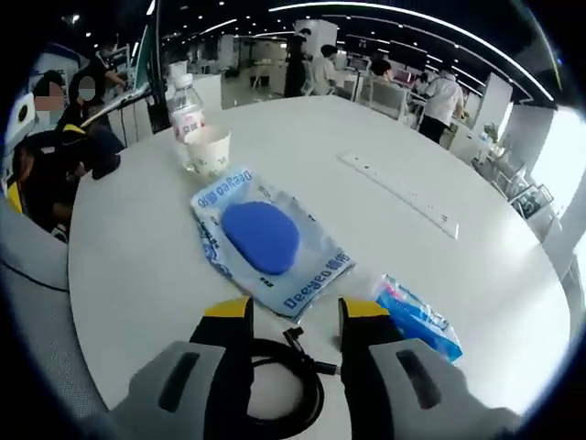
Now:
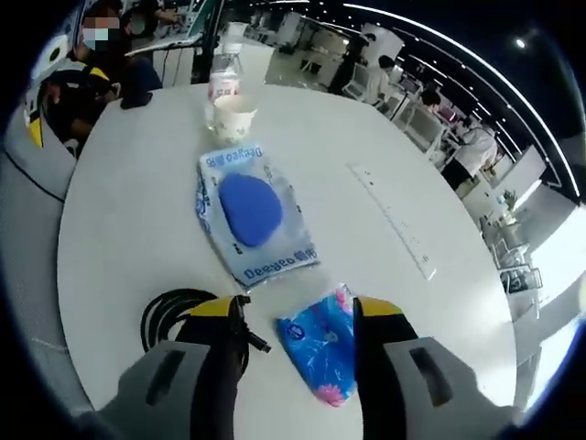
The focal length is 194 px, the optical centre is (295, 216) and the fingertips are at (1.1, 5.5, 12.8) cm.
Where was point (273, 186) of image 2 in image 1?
[275, 204]
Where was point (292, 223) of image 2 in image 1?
[310, 234]
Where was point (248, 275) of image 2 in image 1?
[290, 305]
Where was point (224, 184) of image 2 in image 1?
[225, 220]
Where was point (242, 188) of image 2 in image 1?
[244, 217]
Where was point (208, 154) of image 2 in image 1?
[197, 195]
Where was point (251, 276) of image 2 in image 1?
[293, 305]
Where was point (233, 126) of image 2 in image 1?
[213, 157]
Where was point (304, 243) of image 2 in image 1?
[331, 250]
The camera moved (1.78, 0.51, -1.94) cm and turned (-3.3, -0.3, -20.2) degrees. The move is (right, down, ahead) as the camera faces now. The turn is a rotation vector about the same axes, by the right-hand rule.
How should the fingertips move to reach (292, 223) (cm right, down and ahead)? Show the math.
In image 1: (310, 234)
Lens distortion: small
With the camera's turn undone = (310, 234) rotated by (3.3, 0.3, 20.2) degrees = (306, 227)
Disparity in x = 306 − 292 = 14 px
Pixels from centre = 306 − 295 = 11 px
Depth = (focal length × move right − pixels from centre × move ahead) / disparity = (194 × 1.78 − 11 × (-1.94)) / 14 = (345.32 − (-21.34)) / 14 = 366.66 / 14 = 26.2 cm
Right of the camera = (x − centre x) × depth / focal length = (292 − 295) × 26.2 / 194 = -0.4 cm
Down from the camera = (y − centre y) × depth / focal length = (223 − 216) × 26.2 / 194 = 0.9 cm
From the fingertips = (right, down, depth) − fingertips = (-0.4, 0.9, 26.2) − (1.1, 5.5, 12.8) = (-1.5, -4.6, 13.4) cm
Would closing now pinch that exact spot? no
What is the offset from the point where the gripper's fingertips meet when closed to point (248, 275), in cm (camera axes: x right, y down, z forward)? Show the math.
In image 1: (290, 305)
Lens distortion: small
With the camera's turn undone = (290, 305) rotated by (3.3, 0.3, 20.2) degrees = (263, 285)
Disparity in x = 263 − 248 = 15 px
Pixels from centre = 263 − 295 = -32 px
Depth = (focal length × move right − pixels from centre × move ahead) / disparity = (194 × 1.78 − (-32) × (-1.94)) / 15 = (345.32 − 62.08) / 15 = 283.24 / 15 = 18.9 cm
Right of the camera ≈ -4.9 cm
Down from the camera ≈ 6.1 cm
From the fingertips = (right, down, depth) − fingertips = (-4.9, 6.1, 18.9) − (1.1, 5.5, 12.8) = (-6.0, 0.6, 6.1) cm
Would closing now pinch that exact spot? no
